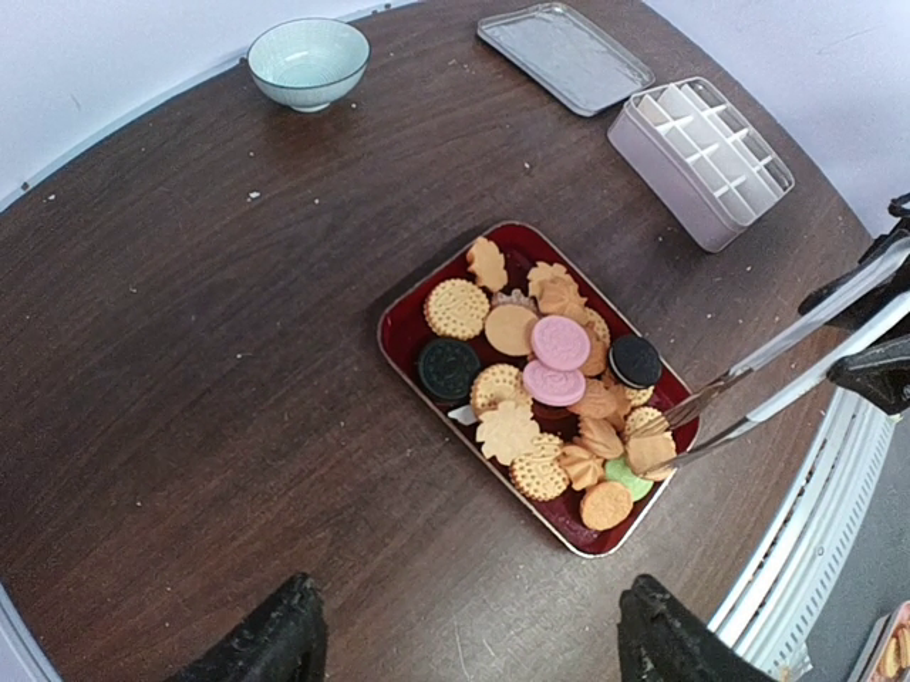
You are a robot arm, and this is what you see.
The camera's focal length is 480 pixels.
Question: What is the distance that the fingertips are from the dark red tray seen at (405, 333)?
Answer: Approximately 10.6 in.

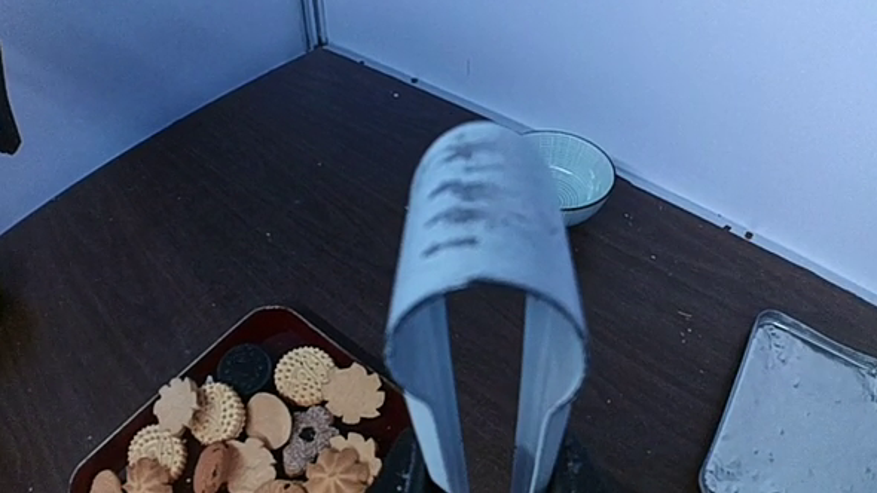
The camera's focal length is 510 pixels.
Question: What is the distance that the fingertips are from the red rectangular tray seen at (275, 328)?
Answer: Approximately 12.7 in.

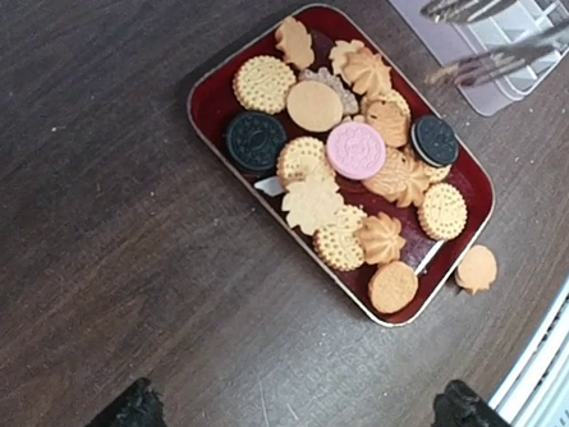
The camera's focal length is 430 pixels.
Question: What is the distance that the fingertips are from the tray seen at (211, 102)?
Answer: Approximately 10.1 in.

